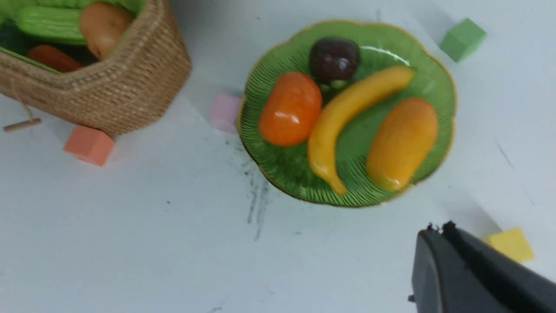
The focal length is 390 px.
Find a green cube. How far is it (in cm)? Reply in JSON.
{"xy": [464, 37], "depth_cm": 47.7}
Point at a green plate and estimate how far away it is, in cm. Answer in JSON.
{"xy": [391, 48], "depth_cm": 48.1}
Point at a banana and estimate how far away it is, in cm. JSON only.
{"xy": [388, 81], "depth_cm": 45.1}
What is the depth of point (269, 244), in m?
0.447
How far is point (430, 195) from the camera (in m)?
0.454
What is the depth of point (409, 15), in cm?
53.9
